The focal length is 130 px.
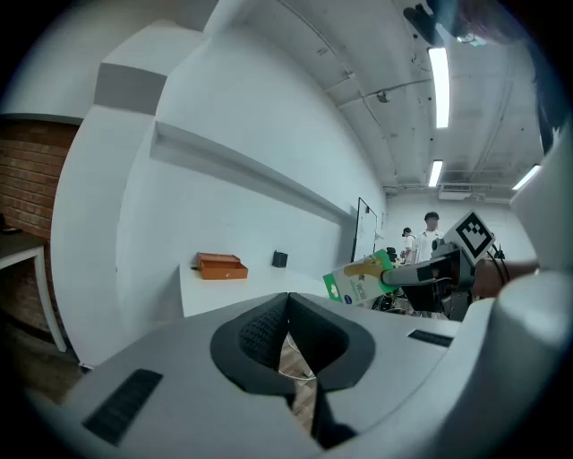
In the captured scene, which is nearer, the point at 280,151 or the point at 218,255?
the point at 218,255

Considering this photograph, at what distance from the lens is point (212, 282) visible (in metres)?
0.646

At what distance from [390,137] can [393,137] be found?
0.061m

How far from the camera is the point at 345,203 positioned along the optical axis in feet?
6.457

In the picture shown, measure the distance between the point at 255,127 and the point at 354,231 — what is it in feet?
8.295

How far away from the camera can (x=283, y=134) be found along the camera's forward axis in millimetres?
1102

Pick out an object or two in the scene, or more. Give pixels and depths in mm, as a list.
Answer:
- bandage box (358, 279): 220 mm

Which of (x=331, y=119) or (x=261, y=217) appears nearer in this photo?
(x=261, y=217)

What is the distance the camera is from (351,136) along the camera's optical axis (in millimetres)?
2195

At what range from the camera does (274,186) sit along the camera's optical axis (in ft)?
4.151

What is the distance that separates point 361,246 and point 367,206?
77.1 cm

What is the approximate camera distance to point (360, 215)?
2025 millimetres

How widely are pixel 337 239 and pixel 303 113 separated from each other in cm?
186.1

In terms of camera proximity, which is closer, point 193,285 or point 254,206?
point 193,285

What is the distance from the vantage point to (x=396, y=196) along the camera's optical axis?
4351 mm

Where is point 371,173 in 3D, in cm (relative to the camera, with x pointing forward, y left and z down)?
(302.8, -214.5, -142.2)

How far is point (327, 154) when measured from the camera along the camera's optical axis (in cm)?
160.6

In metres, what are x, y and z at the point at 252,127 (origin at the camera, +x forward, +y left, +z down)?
(0.887, 0.270, -0.780)
